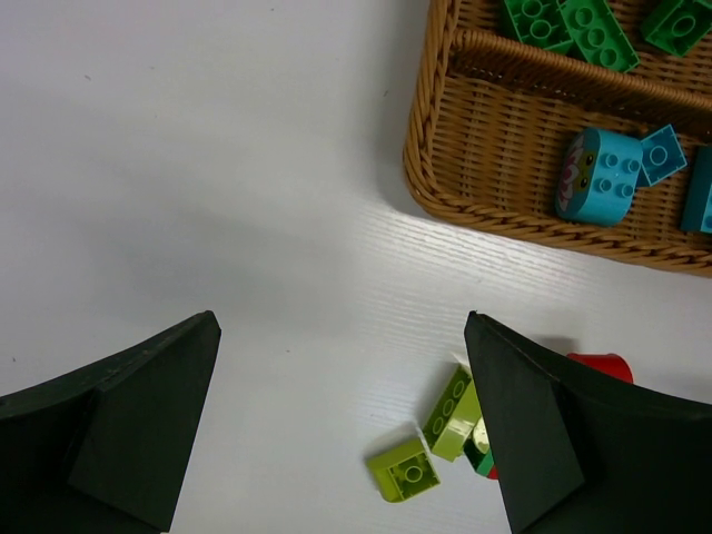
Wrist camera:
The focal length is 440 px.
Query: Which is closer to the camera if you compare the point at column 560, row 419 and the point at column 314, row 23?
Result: The point at column 560, row 419.
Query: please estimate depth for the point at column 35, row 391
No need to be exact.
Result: 8 centimetres.
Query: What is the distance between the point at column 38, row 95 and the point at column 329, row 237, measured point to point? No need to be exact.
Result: 22 centimetres.
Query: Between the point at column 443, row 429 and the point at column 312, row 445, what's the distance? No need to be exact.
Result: 10 centimetres.
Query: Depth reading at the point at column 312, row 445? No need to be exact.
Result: 34 centimetres.
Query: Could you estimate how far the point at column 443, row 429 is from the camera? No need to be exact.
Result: 31 centimetres.
